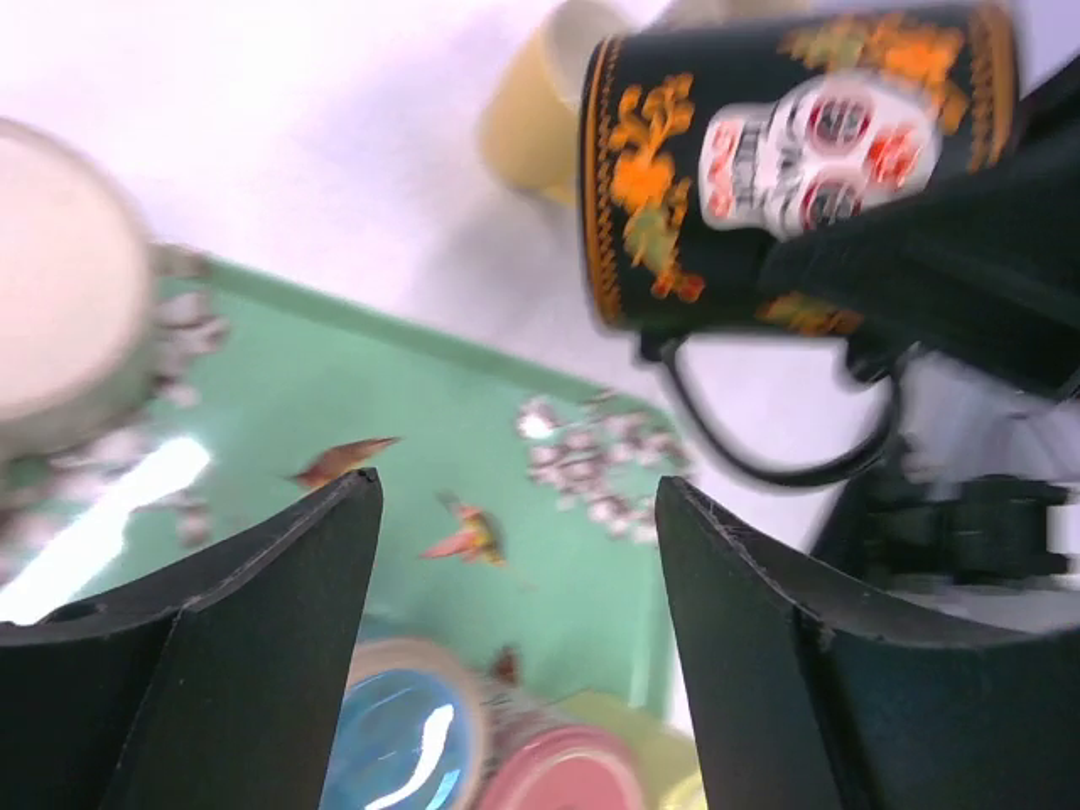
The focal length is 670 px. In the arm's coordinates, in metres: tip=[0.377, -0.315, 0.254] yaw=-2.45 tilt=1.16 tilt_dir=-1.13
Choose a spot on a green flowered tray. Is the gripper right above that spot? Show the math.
Green flowered tray: at (279, 372)
Where the gripper would land: (312, 520)
Gap right in the picture: about -0.024 m
Gap up in the picture: about 0.076 m
Picture right, in the arm's axes = (cos(yaw), sin(yaw)) = (cos(-2.45), sin(-2.45)) = (-0.770, -0.638)
Picture up, in the arm's axes = (-sin(yaw), cos(yaw)) = (0.638, -0.770)
Move = gap right * picture right + gap up * picture up = -0.024 * (-0.770, -0.638) + 0.076 * (0.638, -0.770) = (0.067, -0.043) m
New position = tip + move = (0.377, -0.315) + (0.067, -0.043) = (0.444, -0.358) m
Length of the move = sqrt(0.067^2 + (-0.043)^2) = 0.080 m
Lined up (within 0.02 m)? 0.080 >= 0.02, so no
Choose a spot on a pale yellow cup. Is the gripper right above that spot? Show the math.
Pale yellow cup: at (530, 117)
Where the gripper would land: (312, 520)
Gap right in the picture: about 0.088 m
Gap up in the picture: about 0.223 m
Picture right, in the arm's axes = (cos(yaw), sin(yaw)) = (cos(-2.45), sin(-2.45)) = (-0.770, -0.638)
Picture up, in the arm's axes = (-sin(yaw), cos(yaw)) = (0.638, -0.770)
Move = gap right * picture right + gap up * picture up = 0.088 * (-0.770, -0.638) + 0.223 * (0.638, -0.770) = (0.075, -0.228) m
New position = tip + move = (0.377, -0.315) + (0.075, -0.228) = (0.452, -0.543) m
Length of the move = sqrt(0.075^2 + (-0.228)^2) = 0.240 m
Lined up (within 0.02 m)? 0.240 >= 0.02, so no
